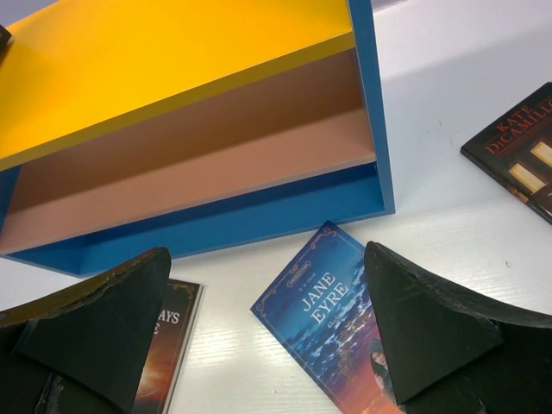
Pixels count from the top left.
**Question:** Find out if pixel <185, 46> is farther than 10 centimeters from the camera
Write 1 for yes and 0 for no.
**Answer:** 1

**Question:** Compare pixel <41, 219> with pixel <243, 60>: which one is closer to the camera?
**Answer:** Pixel <243, 60>.

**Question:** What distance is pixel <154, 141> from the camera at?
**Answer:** 40.9 centimeters.

